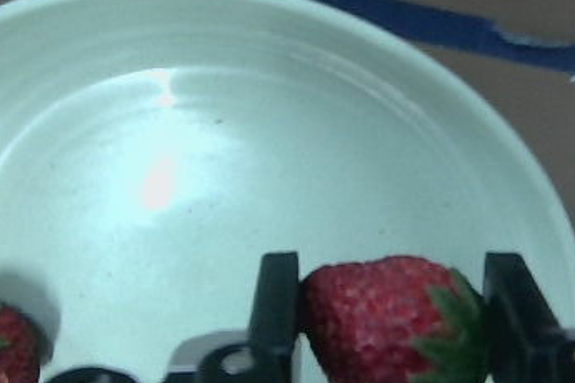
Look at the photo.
To aim at the plate at (209,197), where should the TCP go, across and up or down? Use a full sentence.
To face the plate at (209,197) head-on, the hand should translate 0.047 meters left and 0.005 meters up.
If I'm looking through this camera, how far away is the strawberry at (394,342)? Use a full sentence.
Judging by eye, the strawberry at (394,342) is 0.133 meters from the camera.
What is the remaining forward travel for the fingers to reach the plate at (209,197)? Use a full sentence.
Along the gripper's pointing direction, the plate at (209,197) lies ahead of the fingertips by 0.050 meters.
